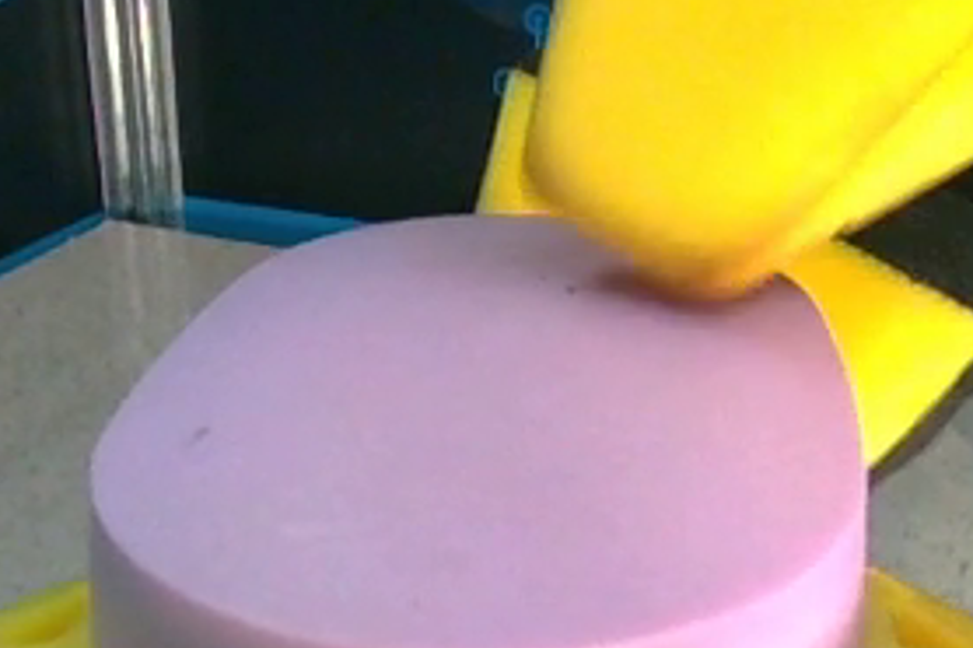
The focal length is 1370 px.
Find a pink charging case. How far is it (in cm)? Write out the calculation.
Location: (477, 530)
Opposite edges: (96, 609), (862, 609)
Apparent span = 862 - 96 = 766 px
Actual span ≈ 3.5 cm
Distance = focal length · actual span / apparent span = 1370 · 3.5 / 766 = 6.3 cm
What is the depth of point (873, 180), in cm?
8.0
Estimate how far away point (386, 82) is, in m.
0.820
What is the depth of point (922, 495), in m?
0.527
